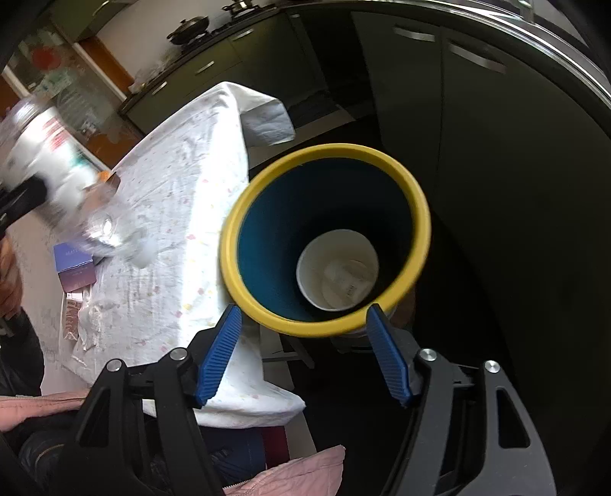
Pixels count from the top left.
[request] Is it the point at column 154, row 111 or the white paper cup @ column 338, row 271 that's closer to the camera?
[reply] white paper cup @ column 338, row 271
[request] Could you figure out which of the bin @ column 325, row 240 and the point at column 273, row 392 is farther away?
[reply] bin @ column 325, row 240
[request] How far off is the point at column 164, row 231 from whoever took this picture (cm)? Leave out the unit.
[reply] 25.5
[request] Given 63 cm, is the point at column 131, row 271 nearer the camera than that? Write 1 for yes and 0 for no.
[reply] 1
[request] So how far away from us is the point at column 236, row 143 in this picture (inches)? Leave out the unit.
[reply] 13.8
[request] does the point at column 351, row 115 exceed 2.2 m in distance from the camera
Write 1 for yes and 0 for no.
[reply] 0
